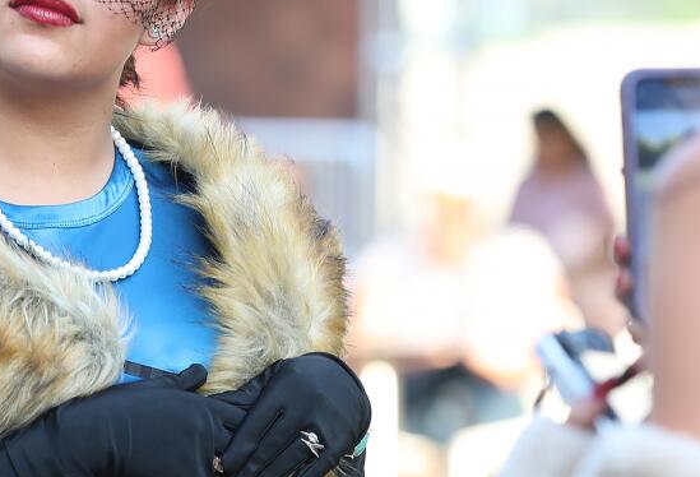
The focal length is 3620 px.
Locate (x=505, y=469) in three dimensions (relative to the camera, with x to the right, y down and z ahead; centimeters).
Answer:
(15, 22, 352)

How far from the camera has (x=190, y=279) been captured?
413 centimetres

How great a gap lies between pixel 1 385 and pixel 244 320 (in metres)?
0.43

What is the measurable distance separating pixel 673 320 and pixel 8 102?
118 cm

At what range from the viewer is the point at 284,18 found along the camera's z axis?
18.5 metres

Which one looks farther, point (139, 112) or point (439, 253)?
point (439, 253)

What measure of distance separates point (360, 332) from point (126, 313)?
982 cm

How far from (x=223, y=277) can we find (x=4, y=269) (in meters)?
0.39

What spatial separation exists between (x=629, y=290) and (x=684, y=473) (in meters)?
1.06

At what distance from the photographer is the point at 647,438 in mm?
3062

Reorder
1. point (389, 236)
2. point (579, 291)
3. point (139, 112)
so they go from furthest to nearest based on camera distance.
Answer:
point (389, 236), point (579, 291), point (139, 112)

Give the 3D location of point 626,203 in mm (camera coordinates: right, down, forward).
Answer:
(307, -39, 4035)

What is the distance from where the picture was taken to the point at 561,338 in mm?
3923

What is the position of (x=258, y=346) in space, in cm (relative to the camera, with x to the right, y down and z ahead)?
(-10, 12, 398)

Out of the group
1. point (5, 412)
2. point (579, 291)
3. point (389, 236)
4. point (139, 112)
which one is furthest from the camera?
point (389, 236)

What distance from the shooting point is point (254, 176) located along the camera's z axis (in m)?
4.40

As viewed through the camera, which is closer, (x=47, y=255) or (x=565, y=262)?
(x=47, y=255)

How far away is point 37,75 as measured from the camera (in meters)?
3.92

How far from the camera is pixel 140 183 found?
4290 mm

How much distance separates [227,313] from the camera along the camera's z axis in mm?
4015

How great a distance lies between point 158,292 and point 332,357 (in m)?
0.21

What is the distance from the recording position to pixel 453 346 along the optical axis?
13.7 meters

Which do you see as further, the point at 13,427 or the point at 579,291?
the point at 579,291
